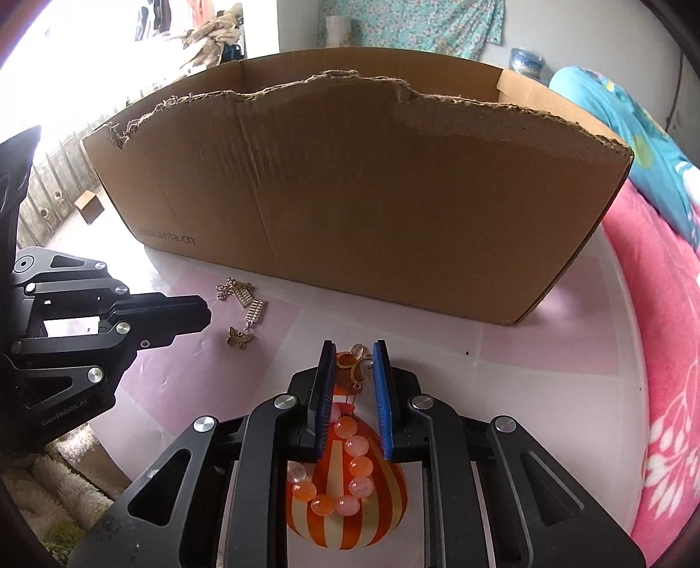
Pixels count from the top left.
(1) what depth is the gold charm near 357,372 at
No need to be exact. Don't guess: give 'absent' if it isn't shown.
Solution: 12 centimetres
